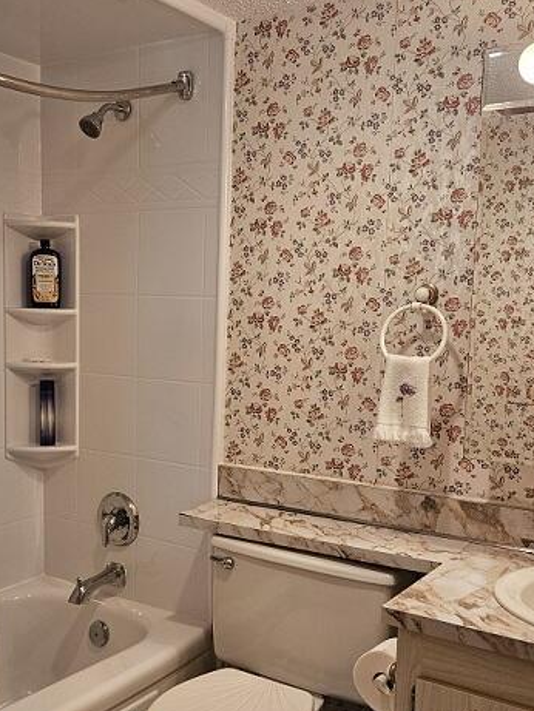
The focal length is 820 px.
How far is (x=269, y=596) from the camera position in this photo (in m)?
2.13

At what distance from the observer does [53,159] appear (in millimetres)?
2790

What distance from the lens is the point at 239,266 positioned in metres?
2.43

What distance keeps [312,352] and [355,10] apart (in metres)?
0.90

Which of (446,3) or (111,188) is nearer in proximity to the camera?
(446,3)

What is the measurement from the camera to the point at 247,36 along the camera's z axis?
240 centimetres

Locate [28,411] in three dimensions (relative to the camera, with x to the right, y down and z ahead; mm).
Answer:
(-819, 192, 2781)

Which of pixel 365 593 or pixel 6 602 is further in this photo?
pixel 6 602

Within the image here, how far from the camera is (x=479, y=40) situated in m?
2.06

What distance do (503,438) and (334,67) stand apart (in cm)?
108

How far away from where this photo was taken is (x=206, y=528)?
226 centimetres

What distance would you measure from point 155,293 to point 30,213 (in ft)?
1.95

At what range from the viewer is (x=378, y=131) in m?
2.20

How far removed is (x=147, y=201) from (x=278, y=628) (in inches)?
52.5

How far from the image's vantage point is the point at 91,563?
2.75 meters

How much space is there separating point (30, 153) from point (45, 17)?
55 centimetres

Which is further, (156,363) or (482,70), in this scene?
(156,363)

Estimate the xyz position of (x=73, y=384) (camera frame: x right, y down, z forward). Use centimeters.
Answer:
(-66, 10, 275)

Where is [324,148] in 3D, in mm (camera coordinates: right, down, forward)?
(155, -557, 2281)

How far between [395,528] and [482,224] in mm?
805

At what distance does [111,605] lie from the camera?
261cm
